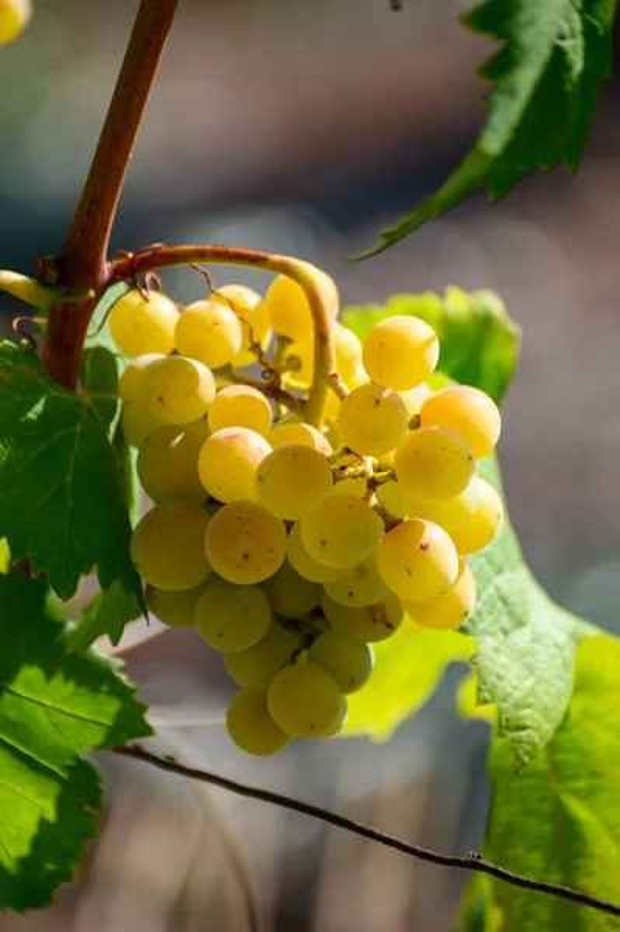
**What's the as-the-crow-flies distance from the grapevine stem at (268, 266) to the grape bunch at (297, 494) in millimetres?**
53 mm

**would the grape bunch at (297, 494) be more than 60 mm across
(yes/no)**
yes

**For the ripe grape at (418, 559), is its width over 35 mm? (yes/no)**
no

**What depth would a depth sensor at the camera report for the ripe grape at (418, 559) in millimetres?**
358 mm

